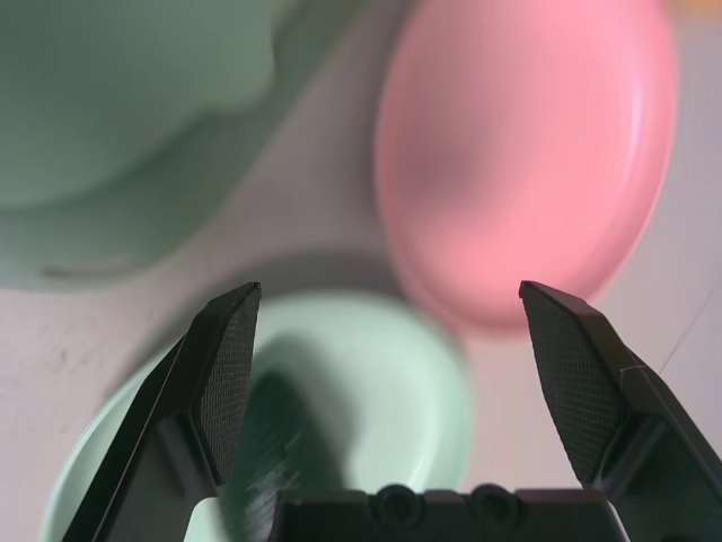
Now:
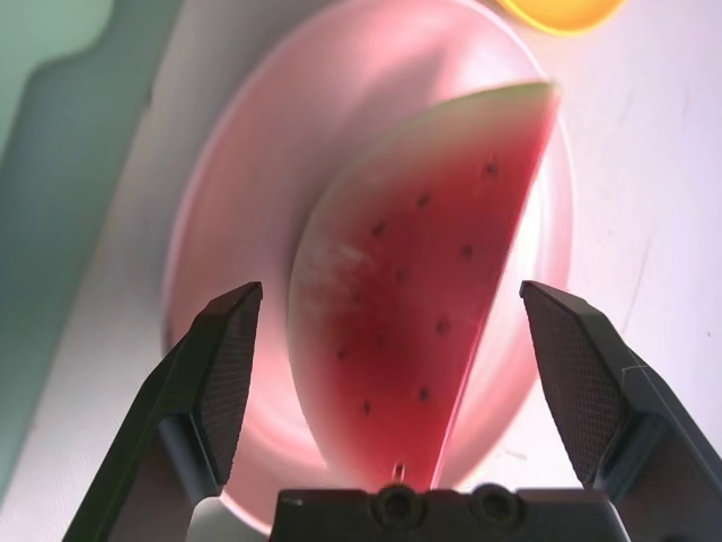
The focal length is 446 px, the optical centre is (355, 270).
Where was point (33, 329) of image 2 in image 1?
[302, 55]
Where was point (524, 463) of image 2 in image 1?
hidden
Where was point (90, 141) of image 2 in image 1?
out of view
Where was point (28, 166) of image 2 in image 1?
out of view
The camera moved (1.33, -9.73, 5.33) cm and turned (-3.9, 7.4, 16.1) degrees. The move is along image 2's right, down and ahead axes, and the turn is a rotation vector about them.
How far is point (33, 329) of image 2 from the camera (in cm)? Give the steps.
Match in image 1: (302, 55)
Lens distortion: small
Without the rotation = (302, 55) rotated by (3.9, -7.4, -16.1) degrees = (173, 42)
Disparity in y = 42 - 329 = -287 px
Pixels from centre = 42 - 270 = -228 px
Depth = (focal length × move down - pixels from centre × move ahead) / disparity = (446 × (-9.73) - (-228) × 5.33) / (-287) = (-4339.58 - (-1215.24)) / (-287) = -3124.34 / (-287) = 10.9 cm
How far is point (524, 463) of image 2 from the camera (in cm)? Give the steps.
Match in image 1: hidden, so can't triangulate
Estimated depth ≈ 25.8 cm
